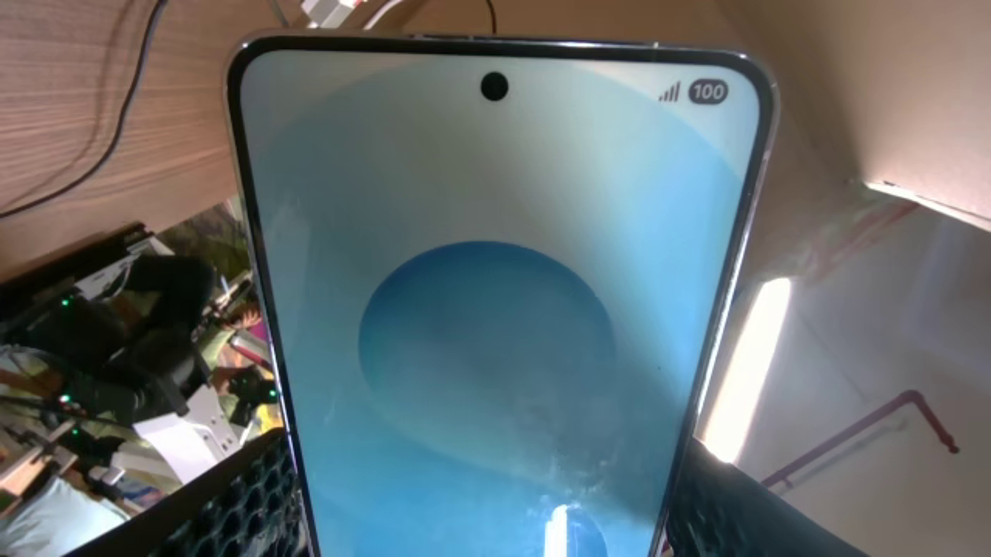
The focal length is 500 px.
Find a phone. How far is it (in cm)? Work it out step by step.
Position in the image: (500, 184)
Endpoints: (261, 295), (726, 300)
Size in the image = √((726 − 261)² + (300 − 295)²) = 465 px
Actual size ≈ 7.1 cm
Distance = focal length × actual size ÷ size in the image = 500 × 7.1 ÷ 465 = 7.6 cm
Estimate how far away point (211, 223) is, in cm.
215.1
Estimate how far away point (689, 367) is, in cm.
8.0
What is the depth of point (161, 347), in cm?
48.1
